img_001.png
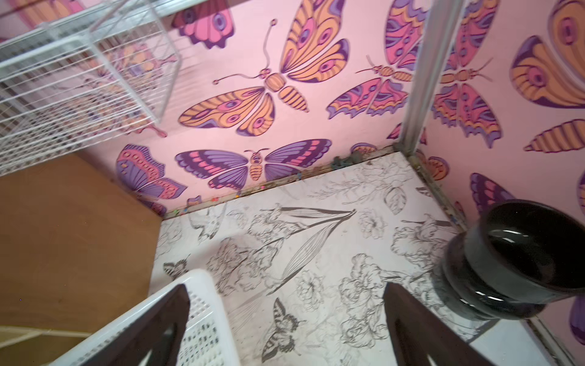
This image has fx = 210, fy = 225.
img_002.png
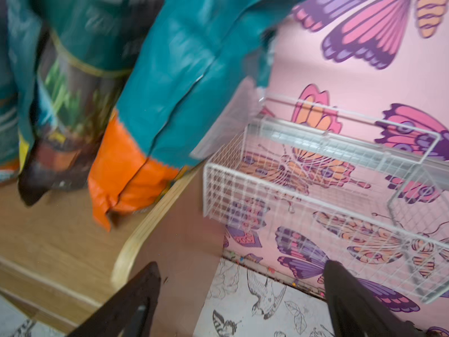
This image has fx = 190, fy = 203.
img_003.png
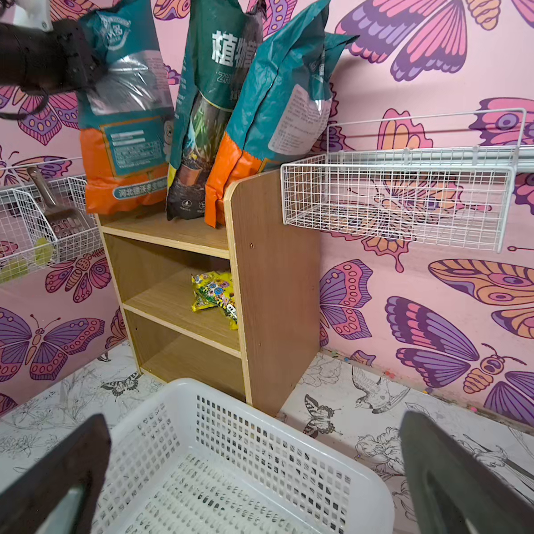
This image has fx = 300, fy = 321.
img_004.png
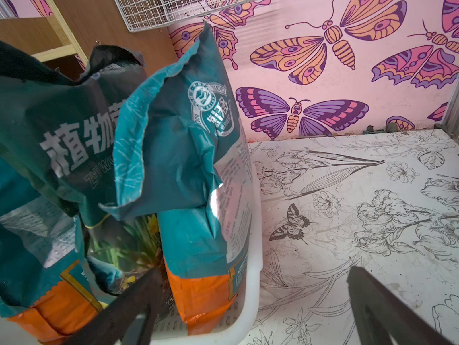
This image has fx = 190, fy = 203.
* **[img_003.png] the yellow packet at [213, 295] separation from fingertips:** 44 cm
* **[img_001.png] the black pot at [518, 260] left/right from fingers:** right: 28 cm
